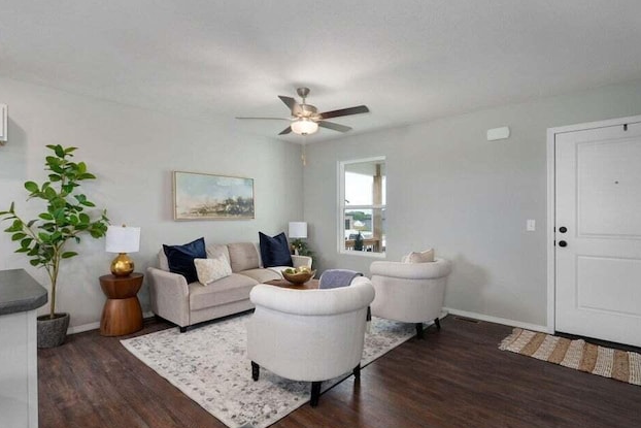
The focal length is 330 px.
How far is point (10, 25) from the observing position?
2226 mm

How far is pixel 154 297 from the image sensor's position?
3.79 meters

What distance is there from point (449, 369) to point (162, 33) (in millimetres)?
3326

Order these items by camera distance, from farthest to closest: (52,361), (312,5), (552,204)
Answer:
(552,204)
(52,361)
(312,5)

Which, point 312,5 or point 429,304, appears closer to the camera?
point 312,5

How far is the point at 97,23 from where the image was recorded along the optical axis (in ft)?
7.22

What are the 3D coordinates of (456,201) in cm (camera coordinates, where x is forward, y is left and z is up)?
(418, -172, 16)

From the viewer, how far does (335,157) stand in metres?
5.44

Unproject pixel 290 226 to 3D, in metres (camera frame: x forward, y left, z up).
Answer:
(5.38, 0.50, -0.20)

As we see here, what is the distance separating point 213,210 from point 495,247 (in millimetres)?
3652

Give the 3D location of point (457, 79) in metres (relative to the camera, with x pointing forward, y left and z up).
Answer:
(3.08, -1.27, 1.25)

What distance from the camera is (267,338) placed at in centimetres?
227

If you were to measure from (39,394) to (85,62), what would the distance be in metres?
2.56

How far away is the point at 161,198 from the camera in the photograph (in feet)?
13.6

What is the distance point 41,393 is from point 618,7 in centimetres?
453

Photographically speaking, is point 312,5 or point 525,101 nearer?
point 312,5

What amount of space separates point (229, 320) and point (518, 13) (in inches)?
152

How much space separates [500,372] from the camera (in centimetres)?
262

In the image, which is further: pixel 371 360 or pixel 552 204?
pixel 552 204

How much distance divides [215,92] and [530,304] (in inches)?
160

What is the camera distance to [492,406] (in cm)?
216

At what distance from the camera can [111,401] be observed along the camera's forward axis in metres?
2.21

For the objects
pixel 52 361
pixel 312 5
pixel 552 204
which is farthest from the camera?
pixel 552 204
